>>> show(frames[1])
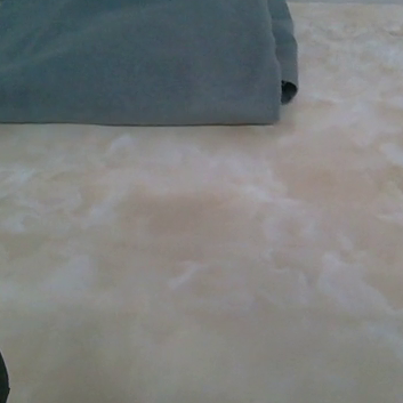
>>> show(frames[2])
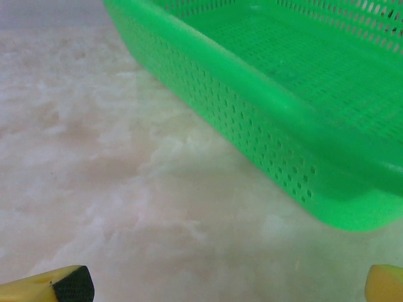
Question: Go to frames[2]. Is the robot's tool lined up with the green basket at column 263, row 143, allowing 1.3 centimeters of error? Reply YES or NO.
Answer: NO

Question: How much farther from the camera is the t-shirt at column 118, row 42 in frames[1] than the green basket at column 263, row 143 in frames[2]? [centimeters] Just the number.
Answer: 11.7

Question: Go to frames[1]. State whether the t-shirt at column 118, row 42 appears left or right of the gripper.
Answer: left

